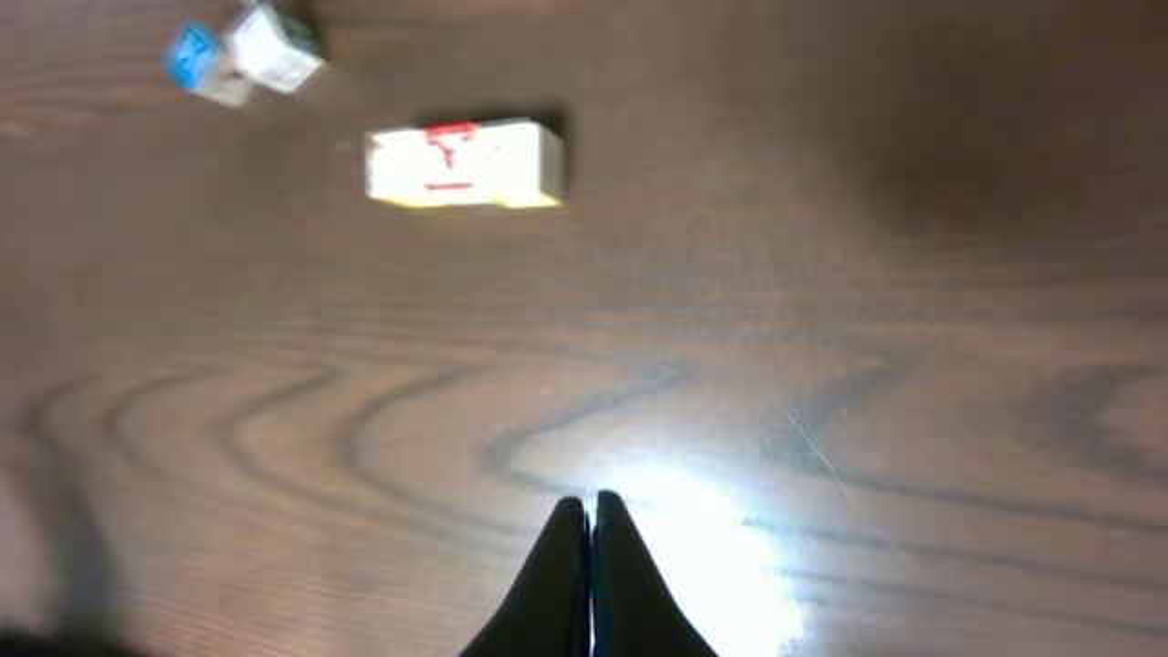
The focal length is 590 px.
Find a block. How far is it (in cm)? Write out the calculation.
Location: (464, 163)
Edges: (367, 163), (563, 163)
Size in pixels = 563 − 367 = 196 px
Actual size ≈ 9.5 cm
Depth = focal length × actual size ÷ size in pixels = 590 × 9.5 ÷ 196 = 28.6 cm
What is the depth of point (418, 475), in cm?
31.2
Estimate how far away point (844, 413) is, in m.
0.237
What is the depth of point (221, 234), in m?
0.364
